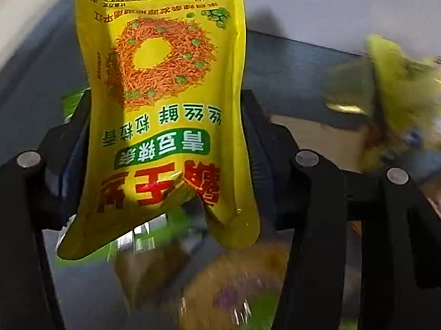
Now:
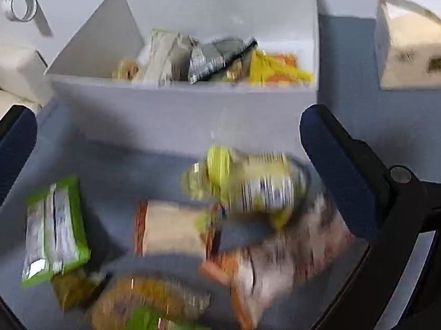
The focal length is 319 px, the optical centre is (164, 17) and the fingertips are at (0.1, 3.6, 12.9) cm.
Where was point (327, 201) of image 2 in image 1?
out of view
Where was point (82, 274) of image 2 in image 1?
[168, 243]
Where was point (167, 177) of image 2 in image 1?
[290, 76]
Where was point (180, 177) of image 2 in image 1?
[315, 80]
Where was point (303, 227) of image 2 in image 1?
out of view
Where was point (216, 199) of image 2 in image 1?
[377, 117]
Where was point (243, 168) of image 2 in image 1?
[431, 74]
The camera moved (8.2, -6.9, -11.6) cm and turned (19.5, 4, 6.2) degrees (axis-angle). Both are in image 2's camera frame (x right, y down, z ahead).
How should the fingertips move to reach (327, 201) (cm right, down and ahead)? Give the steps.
In image 1: out of view, so can't triangulate
Estimated depth ≈ 18.8 cm
Right of the camera ≈ 12.3 cm
Down from the camera ≈ 14.0 cm
Offset = (right, down, depth) - fingertips = (12.3, 14.0, 18.8) - (0.1, 3.6, 12.9) = (12.2, 10.4, 5.9) cm
If I closed now, would that point be between the fingertips? no
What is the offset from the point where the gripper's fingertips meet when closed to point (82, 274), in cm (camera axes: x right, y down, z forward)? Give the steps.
In image 1: (168, 243)
Lens distortion: too large to triangulate
Estimated depth ≈ 21.2 cm
Right of the camera ≈ -7.5 cm
Down from the camera ≈ 23.5 cm
Offset = (right, down, depth) - fingertips = (-7.5, 23.5, 21.2) - (0.1, 3.6, 12.9) = (-7.6, 19.9, 8.3) cm
If I closed now, would that point be between the fingertips? no
